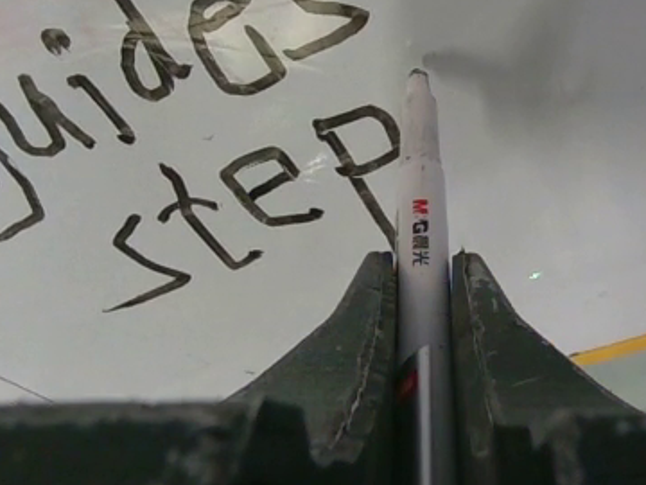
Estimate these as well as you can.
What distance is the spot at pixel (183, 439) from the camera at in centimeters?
3.5

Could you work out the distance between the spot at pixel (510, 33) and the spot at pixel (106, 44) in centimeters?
9.2

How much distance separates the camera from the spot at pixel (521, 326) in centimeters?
10.4

